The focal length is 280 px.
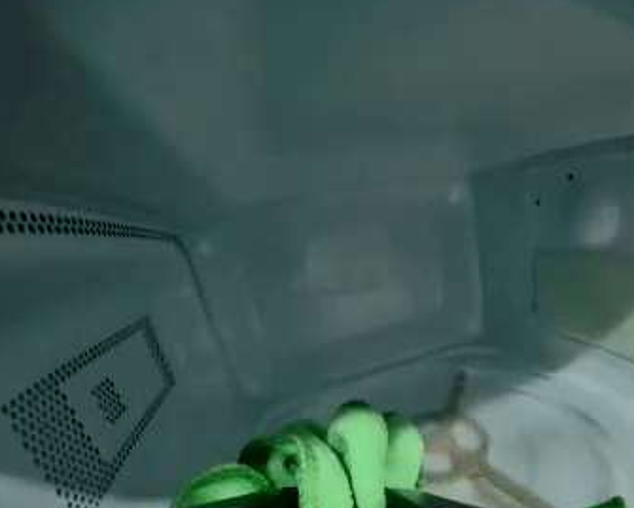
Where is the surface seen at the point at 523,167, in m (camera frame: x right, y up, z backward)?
(0.172, 0.084, -0.221)

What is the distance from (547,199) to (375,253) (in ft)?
0.528

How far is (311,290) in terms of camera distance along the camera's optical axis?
10.89 inches

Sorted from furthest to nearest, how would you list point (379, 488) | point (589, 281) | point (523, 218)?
1. point (523, 218)
2. point (589, 281)
3. point (379, 488)

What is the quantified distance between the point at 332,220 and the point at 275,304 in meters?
0.096

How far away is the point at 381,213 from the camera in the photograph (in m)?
0.289

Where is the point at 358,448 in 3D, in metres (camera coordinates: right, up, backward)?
(0.013, -0.060, -0.075)

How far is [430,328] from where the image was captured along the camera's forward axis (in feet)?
0.960

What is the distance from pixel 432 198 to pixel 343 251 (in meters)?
0.112

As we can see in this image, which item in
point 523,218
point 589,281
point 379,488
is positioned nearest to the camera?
point 379,488

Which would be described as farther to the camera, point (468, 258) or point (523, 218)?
point (468, 258)

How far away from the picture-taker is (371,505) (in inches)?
2.49

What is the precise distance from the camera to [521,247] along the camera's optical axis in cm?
23.4

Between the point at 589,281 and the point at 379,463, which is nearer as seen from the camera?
the point at 379,463

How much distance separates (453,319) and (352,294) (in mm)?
122

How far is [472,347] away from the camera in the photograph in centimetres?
27.0

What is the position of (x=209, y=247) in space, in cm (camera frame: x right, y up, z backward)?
(-9.8, 0.9, -25.9)

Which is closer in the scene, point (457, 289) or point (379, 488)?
point (379, 488)

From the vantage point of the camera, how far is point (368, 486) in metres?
0.067

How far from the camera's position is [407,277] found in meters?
0.293

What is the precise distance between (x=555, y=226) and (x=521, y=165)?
6.1 centimetres

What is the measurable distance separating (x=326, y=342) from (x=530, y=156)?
251 millimetres

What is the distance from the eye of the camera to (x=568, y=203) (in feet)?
0.588
